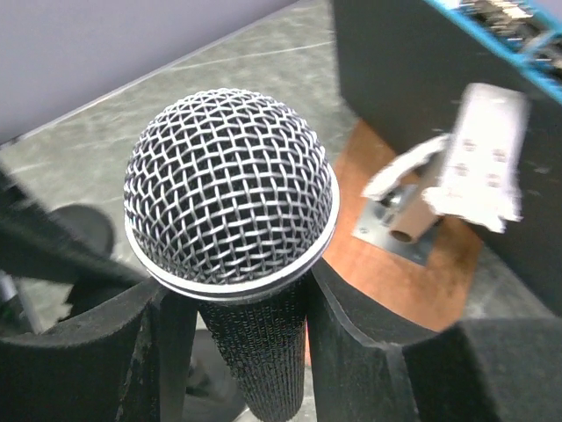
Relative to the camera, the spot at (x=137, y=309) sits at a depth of 0.09 metres.
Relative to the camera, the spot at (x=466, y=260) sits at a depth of 0.50 metres.
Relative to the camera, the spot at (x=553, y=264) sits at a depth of 0.40 metres.
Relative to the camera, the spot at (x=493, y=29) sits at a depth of 0.27 metres.
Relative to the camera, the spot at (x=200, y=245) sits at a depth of 0.08 metres.
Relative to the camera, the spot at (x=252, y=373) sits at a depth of 0.15 metres.
